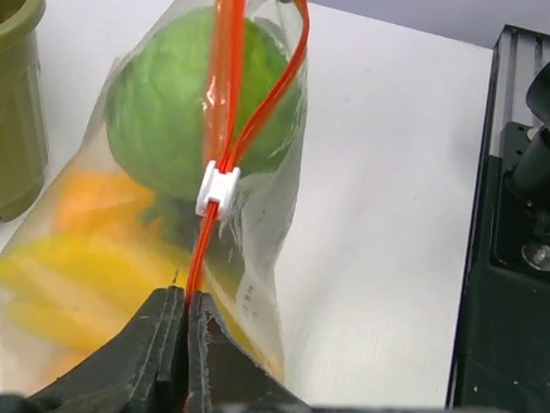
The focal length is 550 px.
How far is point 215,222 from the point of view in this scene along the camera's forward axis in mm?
152

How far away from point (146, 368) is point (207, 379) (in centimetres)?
1.1

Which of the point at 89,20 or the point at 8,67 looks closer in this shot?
the point at 8,67

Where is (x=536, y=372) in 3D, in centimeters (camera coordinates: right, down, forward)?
(18.2, 11.7, 40.1)

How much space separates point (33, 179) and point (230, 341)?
35.9 cm

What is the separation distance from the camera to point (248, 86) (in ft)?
0.555

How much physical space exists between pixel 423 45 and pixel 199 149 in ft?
1.939

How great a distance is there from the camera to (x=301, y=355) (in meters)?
0.381

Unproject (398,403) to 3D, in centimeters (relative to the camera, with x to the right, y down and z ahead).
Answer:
(8.1, 13.2, 37.0)

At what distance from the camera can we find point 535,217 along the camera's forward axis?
50.2 cm

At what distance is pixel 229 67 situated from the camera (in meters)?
0.165

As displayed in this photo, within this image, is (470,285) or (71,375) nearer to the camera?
(71,375)

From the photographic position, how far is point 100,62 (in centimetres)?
57.8

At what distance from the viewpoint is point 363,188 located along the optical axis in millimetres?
509

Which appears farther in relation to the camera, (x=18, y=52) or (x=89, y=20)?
(x=89, y=20)

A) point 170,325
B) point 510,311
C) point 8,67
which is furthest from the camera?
point 510,311

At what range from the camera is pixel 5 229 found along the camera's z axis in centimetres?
41.0

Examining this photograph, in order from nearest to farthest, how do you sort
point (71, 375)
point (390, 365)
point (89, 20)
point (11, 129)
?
point (71, 375)
point (11, 129)
point (390, 365)
point (89, 20)

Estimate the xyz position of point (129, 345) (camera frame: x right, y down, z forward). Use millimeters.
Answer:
(-27, 26, 98)

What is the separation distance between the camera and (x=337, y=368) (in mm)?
380

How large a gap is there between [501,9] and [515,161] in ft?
0.932

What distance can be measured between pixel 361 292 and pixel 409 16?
18.70 inches

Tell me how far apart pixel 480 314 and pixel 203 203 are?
0.339 meters
